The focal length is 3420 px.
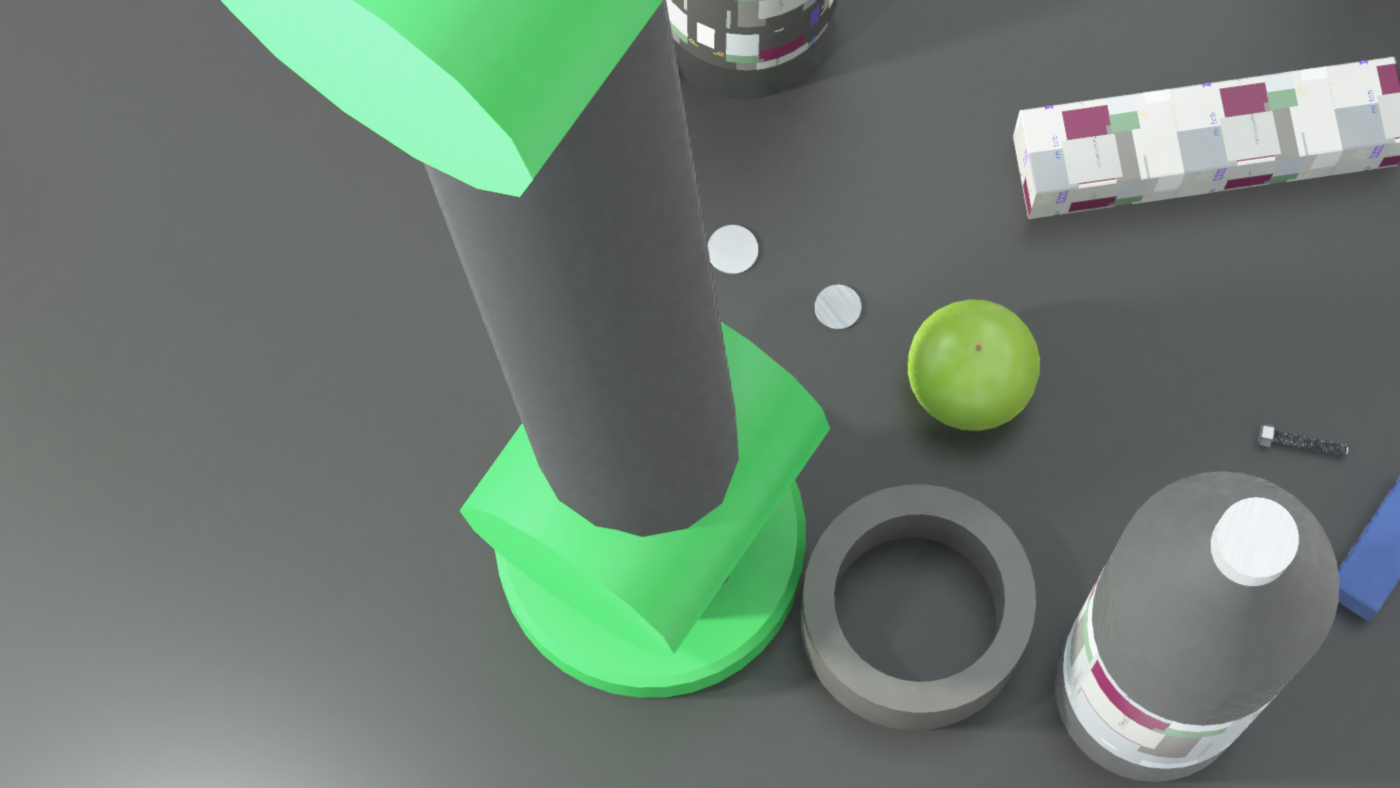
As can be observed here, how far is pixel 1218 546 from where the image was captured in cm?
125.5

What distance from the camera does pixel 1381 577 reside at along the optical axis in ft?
5.071

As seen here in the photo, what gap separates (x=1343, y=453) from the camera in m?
1.578

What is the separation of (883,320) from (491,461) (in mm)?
195

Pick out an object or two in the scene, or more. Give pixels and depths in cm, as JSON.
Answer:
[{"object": "coin", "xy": [838, 307], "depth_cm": 160.1}, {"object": "bolt", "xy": [1298, 441], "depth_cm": 157.9}]

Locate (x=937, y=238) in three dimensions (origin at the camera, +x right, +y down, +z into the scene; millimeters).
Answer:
(112, -73, 1611)

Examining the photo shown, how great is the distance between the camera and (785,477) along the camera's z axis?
1.413 meters

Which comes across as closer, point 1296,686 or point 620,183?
point 620,183

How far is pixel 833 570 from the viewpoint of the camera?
1521 mm

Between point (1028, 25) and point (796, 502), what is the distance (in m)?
0.270

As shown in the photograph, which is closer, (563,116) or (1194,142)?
(563,116)

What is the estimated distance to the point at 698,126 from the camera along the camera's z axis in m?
1.626

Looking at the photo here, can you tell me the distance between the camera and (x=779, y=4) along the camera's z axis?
1517 mm

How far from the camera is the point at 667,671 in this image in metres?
1.523

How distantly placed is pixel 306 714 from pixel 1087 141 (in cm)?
44.5

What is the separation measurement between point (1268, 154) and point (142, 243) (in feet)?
1.733

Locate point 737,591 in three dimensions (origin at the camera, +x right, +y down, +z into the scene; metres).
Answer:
(0.017, 0.089, 1.532)

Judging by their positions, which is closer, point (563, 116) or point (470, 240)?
point (563, 116)
